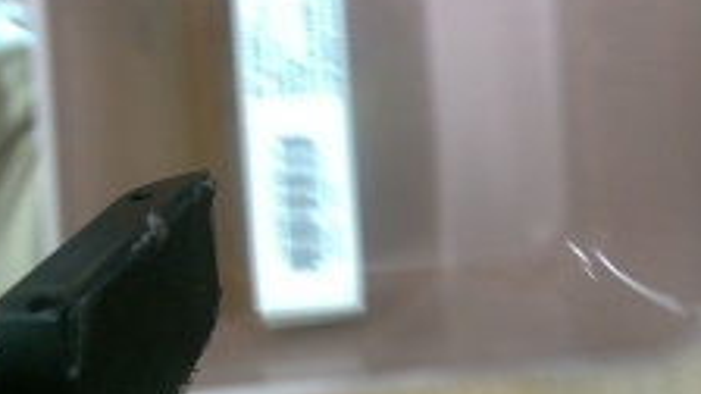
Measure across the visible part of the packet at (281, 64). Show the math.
Actual span ≈ 2.9 cm
Endpoints: (237, 67), (347, 60)
Apparent span = √((347 − 237)² + (67 − 60)²) = 110 px
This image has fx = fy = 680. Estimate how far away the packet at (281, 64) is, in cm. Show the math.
Depth = focal length × actual span ÷ apparent span = 680 × 2.9 ÷ 110 = 17.9 cm
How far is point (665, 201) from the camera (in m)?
0.285
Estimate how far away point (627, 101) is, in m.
0.282
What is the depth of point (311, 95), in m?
0.184
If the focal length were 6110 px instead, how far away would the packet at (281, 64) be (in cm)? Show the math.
Depth = focal length × actual span ÷ apparent span = 6110 × 2.9 ÷ 110 = 161.1 cm
